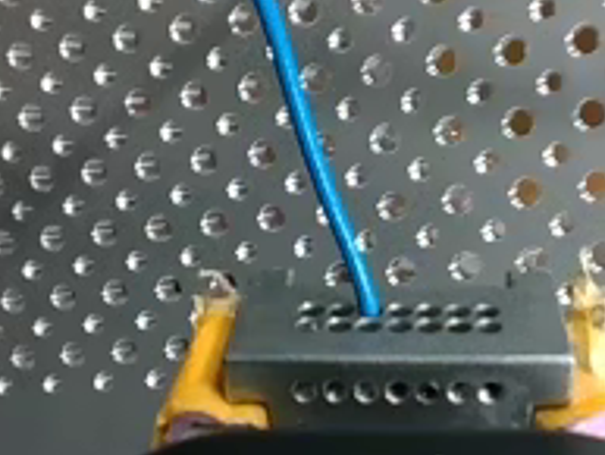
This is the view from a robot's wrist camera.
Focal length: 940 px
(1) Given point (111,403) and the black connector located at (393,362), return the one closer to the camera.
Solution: the black connector located at (393,362)
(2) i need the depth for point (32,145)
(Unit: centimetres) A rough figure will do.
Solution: 33 centimetres.
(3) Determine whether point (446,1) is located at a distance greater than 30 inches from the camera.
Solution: no
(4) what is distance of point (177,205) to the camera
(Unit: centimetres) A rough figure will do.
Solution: The depth is 32 centimetres.
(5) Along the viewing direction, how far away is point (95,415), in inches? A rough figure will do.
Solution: It's about 13 inches away.
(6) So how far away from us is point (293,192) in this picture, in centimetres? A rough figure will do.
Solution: Roughly 30 centimetres.
